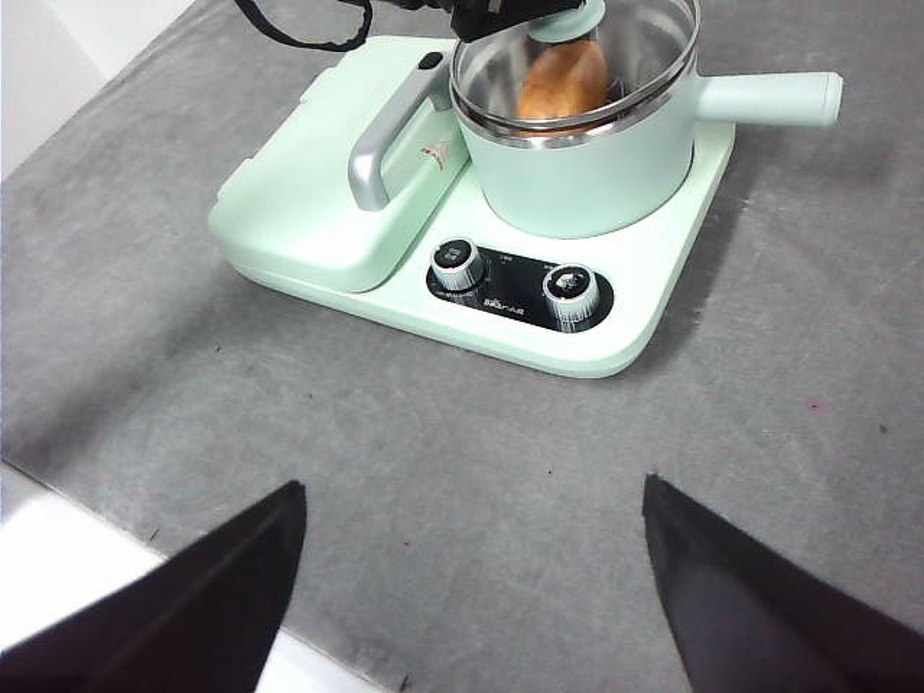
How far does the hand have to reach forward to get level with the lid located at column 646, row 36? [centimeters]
36.6
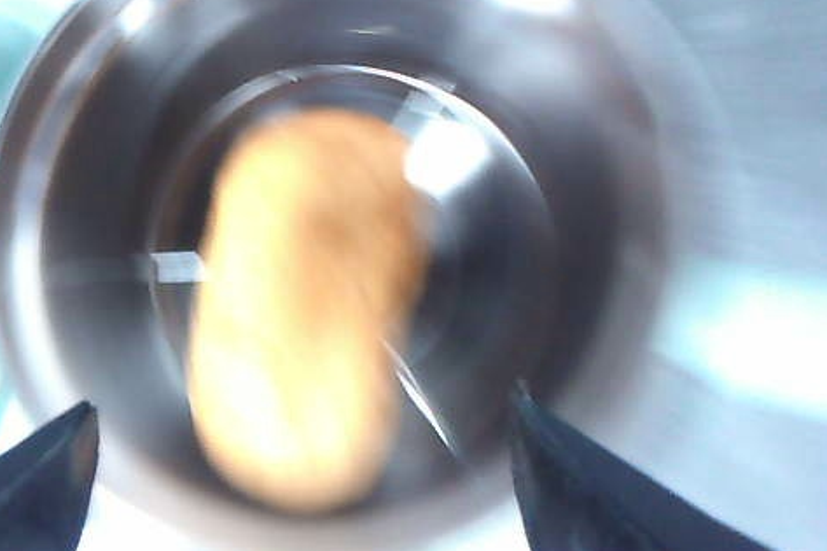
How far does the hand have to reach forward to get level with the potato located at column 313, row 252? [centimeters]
5.5
